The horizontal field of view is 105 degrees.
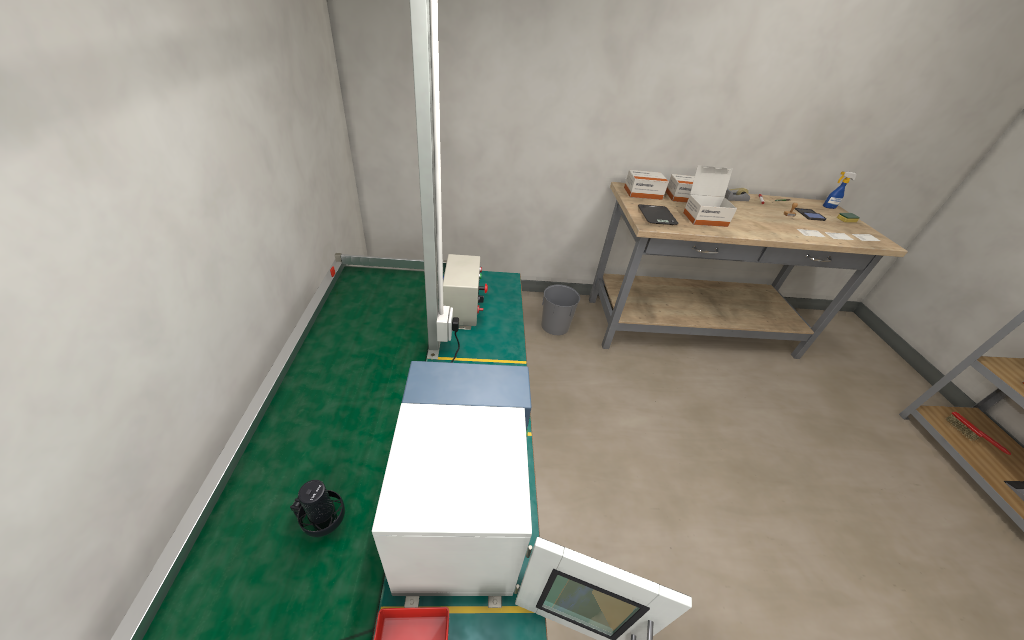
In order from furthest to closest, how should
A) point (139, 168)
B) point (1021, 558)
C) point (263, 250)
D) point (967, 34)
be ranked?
1. point (967, 34)
2. point (1021, 558)
3. point (263, 250)
4. point (139, 168)

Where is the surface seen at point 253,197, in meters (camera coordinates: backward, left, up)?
(-1.403, 0.915, 0.434)

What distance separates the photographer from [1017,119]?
7.639 ft

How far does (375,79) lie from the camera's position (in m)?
2.13

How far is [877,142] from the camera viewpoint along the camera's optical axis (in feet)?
7.89

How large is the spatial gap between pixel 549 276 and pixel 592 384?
951mm

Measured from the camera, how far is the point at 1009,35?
207.0 cm

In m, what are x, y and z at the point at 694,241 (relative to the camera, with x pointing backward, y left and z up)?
(-2.124, -0.979, 0.421)

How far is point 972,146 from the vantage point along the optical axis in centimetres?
243.6

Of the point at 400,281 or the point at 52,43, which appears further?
the point at 400,281

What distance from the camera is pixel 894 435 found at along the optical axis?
2.31 meters

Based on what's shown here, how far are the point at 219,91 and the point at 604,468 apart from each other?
211.2 cm

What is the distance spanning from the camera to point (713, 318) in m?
2.60

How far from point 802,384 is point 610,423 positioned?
1.40 m

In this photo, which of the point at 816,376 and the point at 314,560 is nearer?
the point at 314,560

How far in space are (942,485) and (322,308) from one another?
3196 mm

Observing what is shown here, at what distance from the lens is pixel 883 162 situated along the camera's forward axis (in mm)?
2486

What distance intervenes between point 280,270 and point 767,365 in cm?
291.5

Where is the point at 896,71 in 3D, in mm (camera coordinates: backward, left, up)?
(-2164, -2100, 1357)

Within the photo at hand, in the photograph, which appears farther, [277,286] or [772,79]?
[772,79]

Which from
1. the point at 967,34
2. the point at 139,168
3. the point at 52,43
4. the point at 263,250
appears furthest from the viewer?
the point at 967,34

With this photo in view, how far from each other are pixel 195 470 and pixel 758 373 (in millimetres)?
2935

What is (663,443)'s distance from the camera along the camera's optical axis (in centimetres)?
212.0
